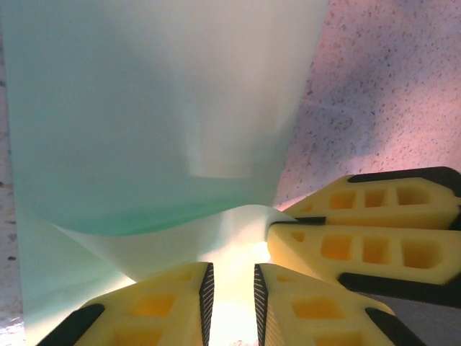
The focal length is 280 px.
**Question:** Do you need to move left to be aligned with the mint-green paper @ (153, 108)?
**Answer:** yes

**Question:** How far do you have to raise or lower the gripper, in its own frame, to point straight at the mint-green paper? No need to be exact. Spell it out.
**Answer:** up fifty-three millimetres

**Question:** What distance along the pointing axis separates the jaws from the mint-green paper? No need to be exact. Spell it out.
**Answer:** twelve millimetres

